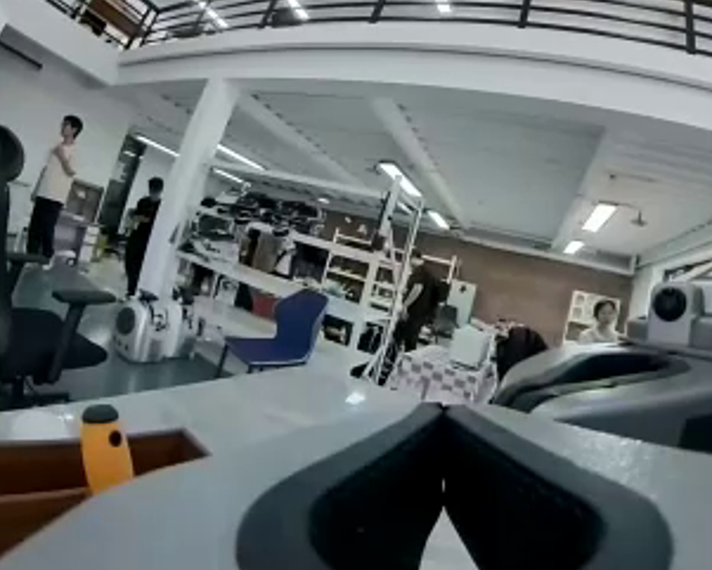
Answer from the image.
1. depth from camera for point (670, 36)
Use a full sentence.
In camera coordinates, point (670, 36) has a depth of 1.582m.
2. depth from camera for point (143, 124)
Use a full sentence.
In camera coordinates, point (143, 124) has a depth of 5.186m.
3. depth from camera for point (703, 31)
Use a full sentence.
In camera coordinates, point (703, 31) has a depth of 1.455m.
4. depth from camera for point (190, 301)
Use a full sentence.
In camera coordinates, point (190, 301) has a depth of 3.016m.
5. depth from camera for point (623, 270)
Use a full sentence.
In camera coordinates, point (623, 270) has a depth of 4.895m.
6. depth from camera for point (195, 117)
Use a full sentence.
In camera coordinates, point (195, 117) has a depth of 3.160m.
